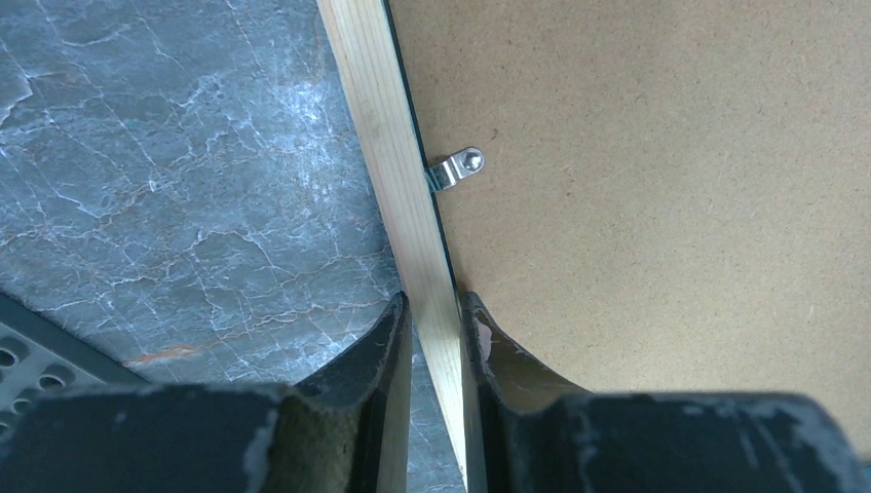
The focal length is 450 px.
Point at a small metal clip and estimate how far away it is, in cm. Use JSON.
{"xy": [463, 163], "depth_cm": 13.5}
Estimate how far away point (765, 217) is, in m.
0.152
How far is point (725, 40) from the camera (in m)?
0.126
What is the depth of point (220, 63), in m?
0.122
